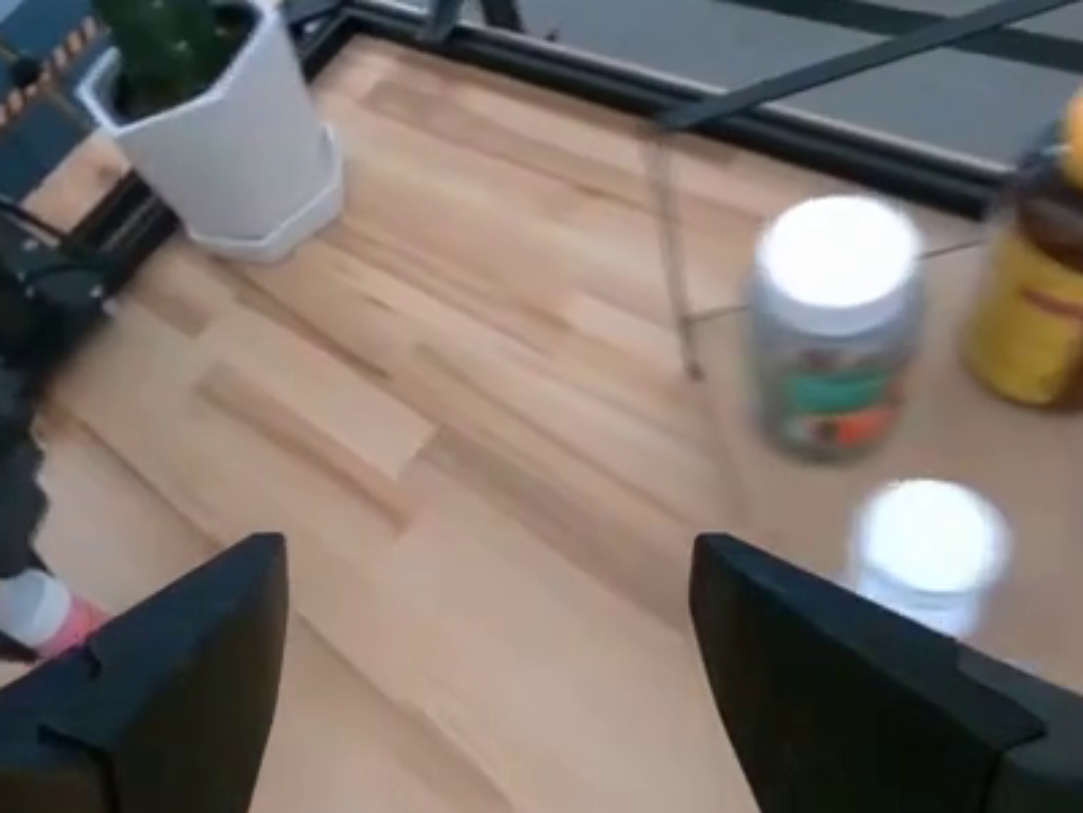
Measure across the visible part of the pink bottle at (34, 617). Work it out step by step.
Actual size ≈ 3.7 cm
Endpoints: (19, 642), (57, 580)
Apparent size = √((57 − 19)² + (642 − 580)²) = 73 px
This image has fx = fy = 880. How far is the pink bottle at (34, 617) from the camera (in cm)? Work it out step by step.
Distance = focal length × actual size ÷ apparent size = 880 × 3.7 ÷ 73 = 44.6 cm
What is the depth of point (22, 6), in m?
2.694
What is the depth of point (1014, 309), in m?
0.326
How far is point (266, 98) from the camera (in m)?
0.546
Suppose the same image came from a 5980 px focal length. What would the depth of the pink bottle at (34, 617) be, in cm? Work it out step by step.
Distance = focal length × actual size ÷ apparent size = 5980 × 3.7 ÷ 73 = 303.1 cm
